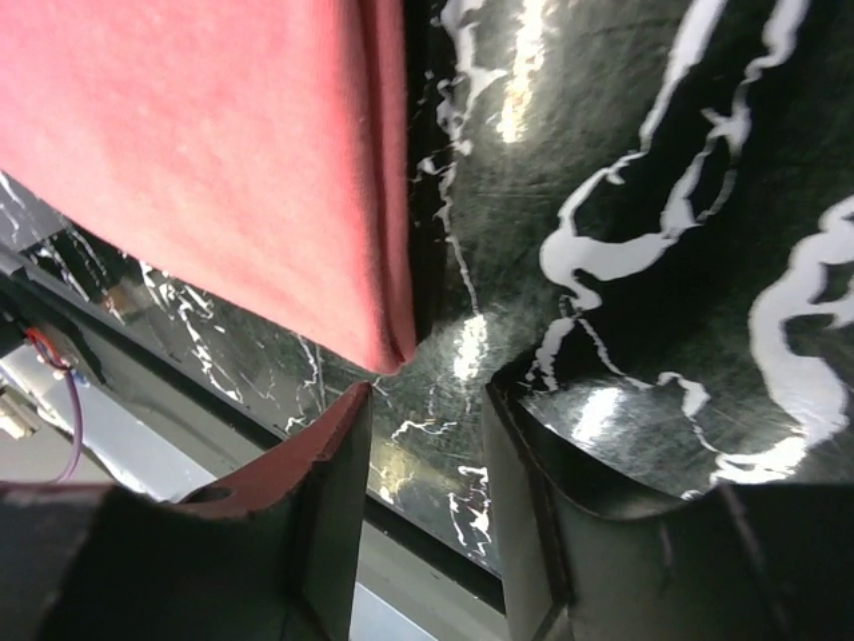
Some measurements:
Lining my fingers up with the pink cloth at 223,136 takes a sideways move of 5.0 cm left.
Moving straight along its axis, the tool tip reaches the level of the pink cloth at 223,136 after 3.8 cm.
